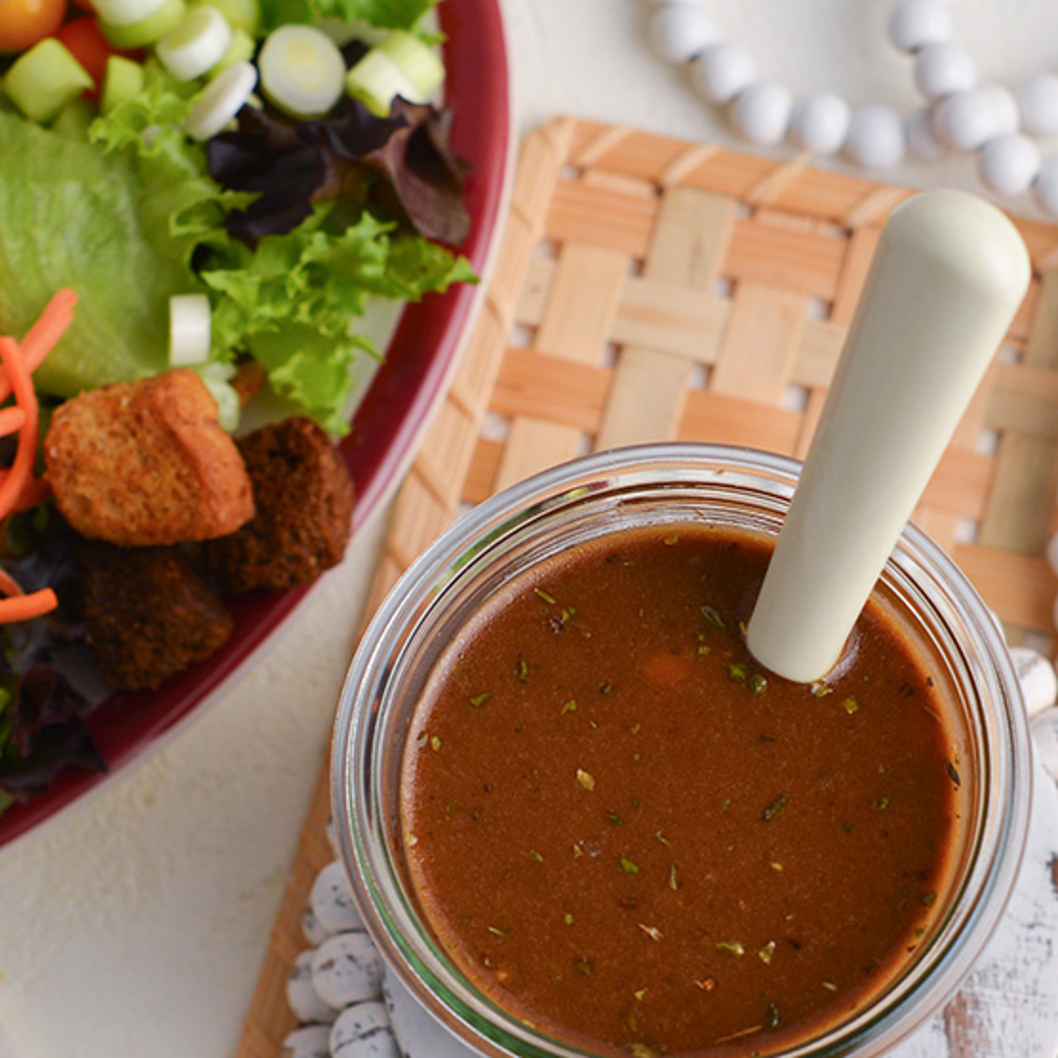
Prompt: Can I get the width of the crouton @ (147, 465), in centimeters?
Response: 2.7 centimeters.

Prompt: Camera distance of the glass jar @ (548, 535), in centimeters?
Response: 35.8 centimeters.

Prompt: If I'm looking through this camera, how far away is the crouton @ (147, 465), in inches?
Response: 15.5 inches.

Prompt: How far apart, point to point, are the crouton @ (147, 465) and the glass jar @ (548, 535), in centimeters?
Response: 7.4 centimeters.

